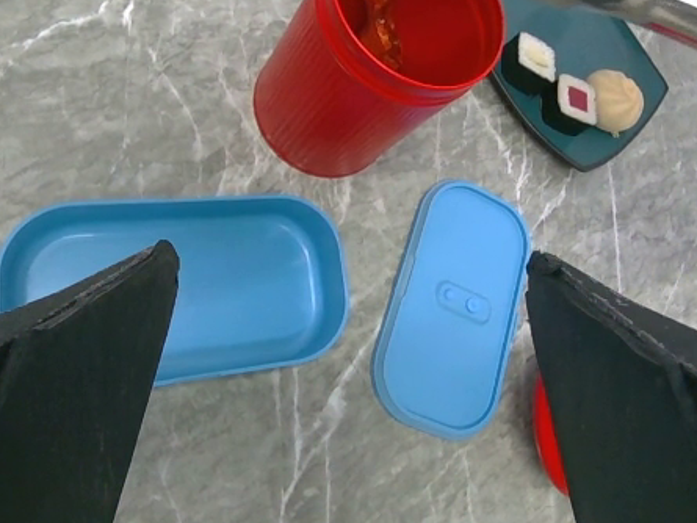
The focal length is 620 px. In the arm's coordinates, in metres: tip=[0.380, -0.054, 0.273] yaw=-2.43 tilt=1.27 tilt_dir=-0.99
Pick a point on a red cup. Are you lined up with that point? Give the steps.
Red cup: at (332, 108)
Going straight down, the gripper lands at: (192, 354)
Gap right in the image ~ 0.050 m
Gap up in the image ~ 0.131 m
Image right, in the arm's axes = (cos(yaw), sin(yaw)) = (cos(-2.43), sin(-2.43)) = (-0.757, -0.653)
Image up, in the arm's axes = (-sin(yaw), cos(yaw)) = (0.653, -0.757)
Move = gap right * image right + gap up * image up = 0.050 * (-0.757, -0.653) + 0.131 * (0.653, -0.757) = (0.048, -0.132) m
New position = tip + move = (0.380, -0.054) + (0.048, -0.132) = (0.428, -0.186) m
Length of the move = sqrt(0.048**2 + (-0.132)**2) = 0.140 m
Lined up (within 0.02 m)? 0.140 >= 0.02, so no
